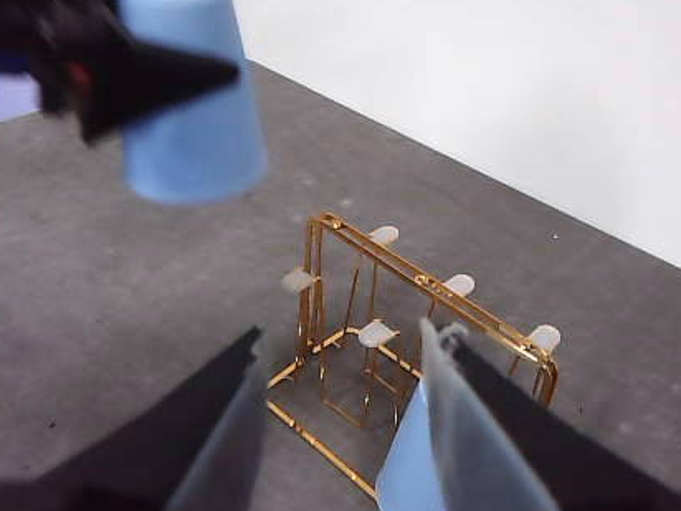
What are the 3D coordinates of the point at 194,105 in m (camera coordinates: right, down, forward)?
(-0.078, -0.080, 0.392)

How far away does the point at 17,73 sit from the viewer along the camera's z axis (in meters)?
0.370

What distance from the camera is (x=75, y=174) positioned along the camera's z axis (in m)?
0.893

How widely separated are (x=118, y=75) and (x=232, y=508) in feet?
0.999

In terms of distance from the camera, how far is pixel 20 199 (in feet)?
2.776

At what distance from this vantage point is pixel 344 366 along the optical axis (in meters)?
0.699

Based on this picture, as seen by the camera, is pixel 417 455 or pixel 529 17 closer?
pixel 417 455

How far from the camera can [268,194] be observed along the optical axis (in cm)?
89.8

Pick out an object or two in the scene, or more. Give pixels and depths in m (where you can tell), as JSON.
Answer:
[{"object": "rack", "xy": [316, 262]}, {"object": "racked cup", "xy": [412, 477], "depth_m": 0.508}]

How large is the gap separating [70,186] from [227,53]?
1.787 ft

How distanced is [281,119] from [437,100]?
0.223 meters

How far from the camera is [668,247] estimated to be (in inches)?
33.83

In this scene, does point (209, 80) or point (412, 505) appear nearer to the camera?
point (209, 80)

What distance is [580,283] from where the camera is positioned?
820 mm

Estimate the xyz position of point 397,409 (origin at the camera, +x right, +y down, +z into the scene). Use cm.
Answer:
(5.0, 13.4, 66.4)

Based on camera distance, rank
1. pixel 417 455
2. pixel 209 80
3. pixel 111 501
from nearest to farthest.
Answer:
pixel 111 501
pixel 209 80
pixel 417 455

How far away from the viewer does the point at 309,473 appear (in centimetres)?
60.8

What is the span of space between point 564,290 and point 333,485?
35.3 centimetres
